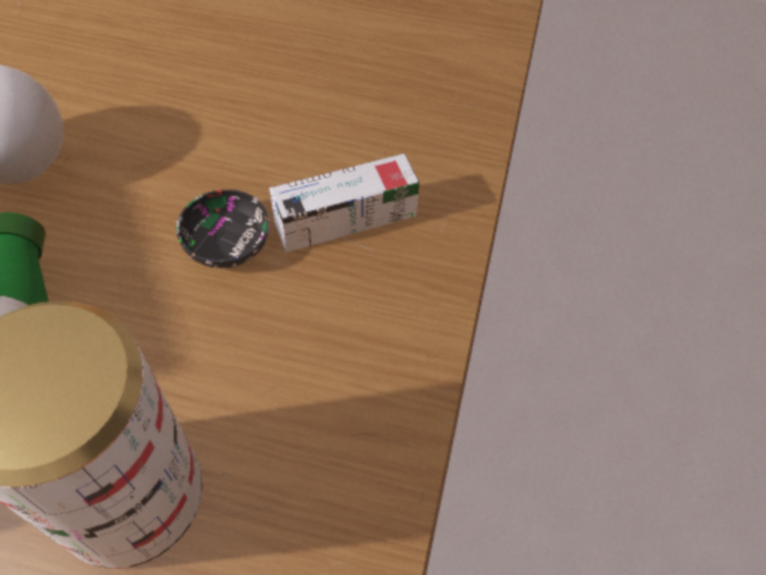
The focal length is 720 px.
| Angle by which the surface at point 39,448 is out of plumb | 90 deg |
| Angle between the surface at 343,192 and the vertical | 89 deg |
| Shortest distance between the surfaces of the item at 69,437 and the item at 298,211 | 120 mm |
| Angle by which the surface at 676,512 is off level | 0 deg |
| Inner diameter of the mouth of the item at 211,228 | 48 mm |
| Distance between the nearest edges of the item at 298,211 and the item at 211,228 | 4 mm |
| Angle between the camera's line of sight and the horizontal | 57 deg |
